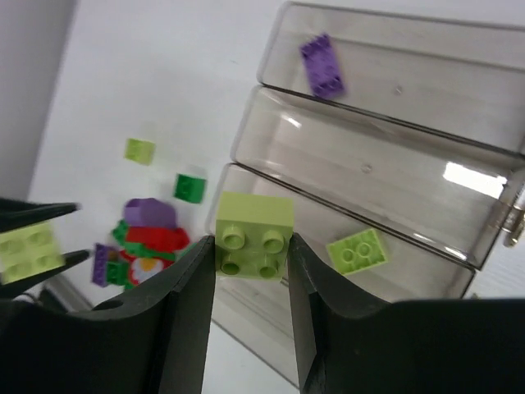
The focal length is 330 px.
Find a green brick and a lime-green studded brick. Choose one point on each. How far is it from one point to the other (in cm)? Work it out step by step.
Green brick: pixel (190, 188), depth: about 40.0 cm
Lime-green studded brick: pixel (254, 225), depth: about 13.3 cm
Difference across the image: about 9.0 cm
Depth difference = 40.0 - 13.3 = 26.7 cm
Total distance = sqrt(difference across the image^2 + depth difference^2) = sqrt(9.0^2 + 26.7^2) = 28.2 cm
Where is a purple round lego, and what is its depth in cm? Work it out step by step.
Position in the image: (143, 213)
Edge pixels: (124, 211), (175, 213)
Span in pixels = sqrt((175 - 124)^2 + (213 - 211)^2) = 51 px
Physical span: about 6.3 cm
Depth = focal length * physical span / span in pixels = 330 * 6.3 / 51 = 40.8 cm
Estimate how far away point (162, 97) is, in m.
0.459
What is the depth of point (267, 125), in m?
0.372
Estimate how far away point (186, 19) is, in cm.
44.0
